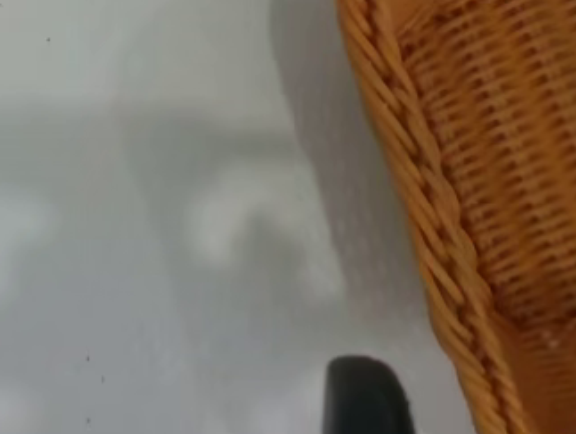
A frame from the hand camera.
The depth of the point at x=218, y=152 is 40.4 centimetres.
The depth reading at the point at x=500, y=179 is 39.4 centimetres.
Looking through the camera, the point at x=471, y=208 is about 39.4 centimetres away.
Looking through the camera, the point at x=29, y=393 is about 39.4 centimetres away.
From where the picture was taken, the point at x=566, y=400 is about 36.3 centimetres away.
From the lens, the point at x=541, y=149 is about 39.4 centimetres away.
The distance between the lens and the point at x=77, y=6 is 39.5 centimetres.
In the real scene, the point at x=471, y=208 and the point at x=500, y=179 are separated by 1.4 centimetres, point to point.
